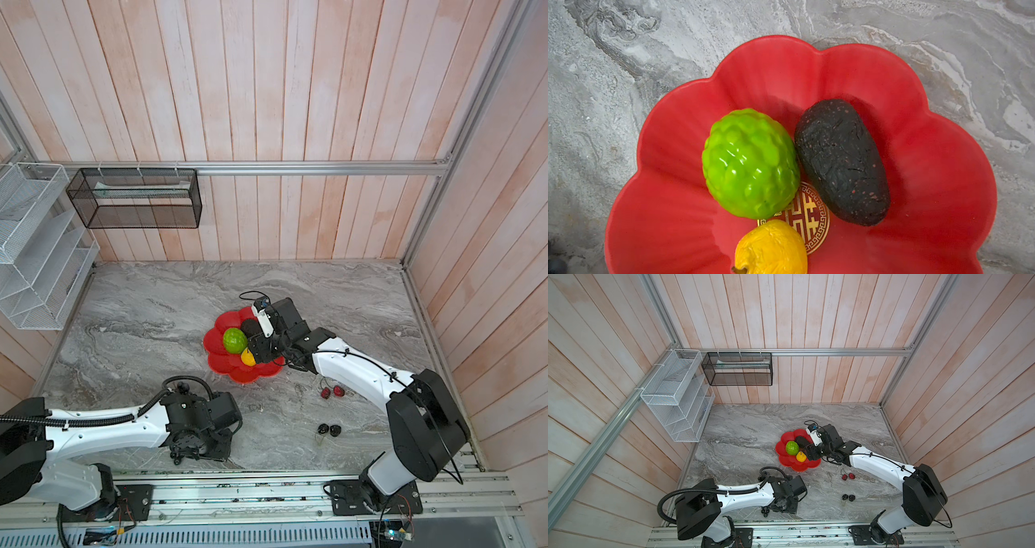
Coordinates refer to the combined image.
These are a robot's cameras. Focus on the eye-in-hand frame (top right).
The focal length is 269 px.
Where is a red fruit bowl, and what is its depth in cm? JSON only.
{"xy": [916, 190], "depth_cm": 19.6}
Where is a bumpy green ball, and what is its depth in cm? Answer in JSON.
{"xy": [749, 164], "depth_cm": 16.8}
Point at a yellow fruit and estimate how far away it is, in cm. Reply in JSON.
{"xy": [770, 262], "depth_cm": 16.5}
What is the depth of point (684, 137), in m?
0.223
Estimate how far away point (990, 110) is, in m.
0.224
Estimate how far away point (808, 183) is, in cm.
22.7
